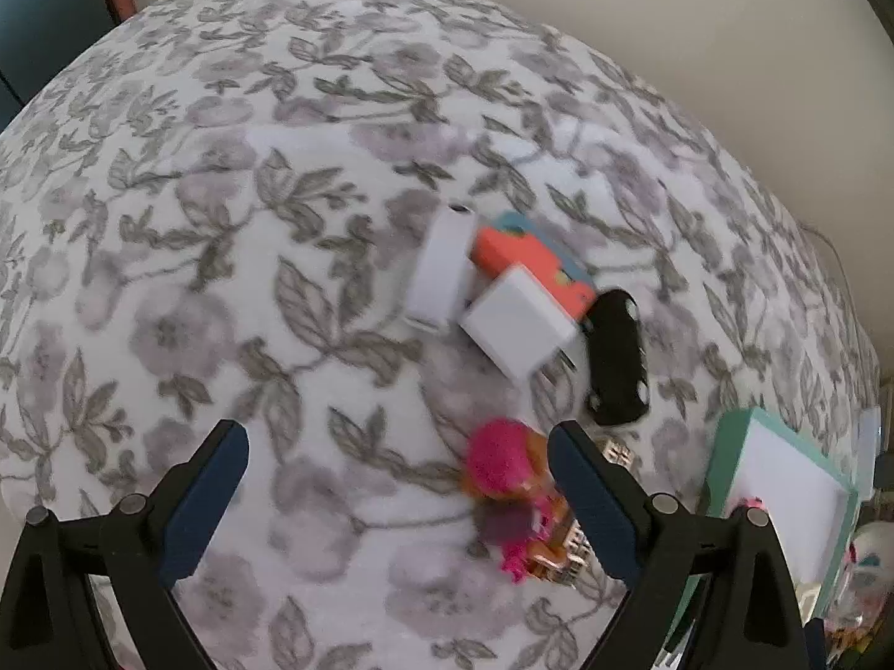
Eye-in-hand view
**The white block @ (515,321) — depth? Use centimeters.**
17.0 centimeters

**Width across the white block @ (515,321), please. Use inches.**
1.6 inches

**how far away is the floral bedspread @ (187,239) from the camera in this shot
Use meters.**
0.215 meters

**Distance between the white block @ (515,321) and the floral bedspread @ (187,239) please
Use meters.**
0.200 meters

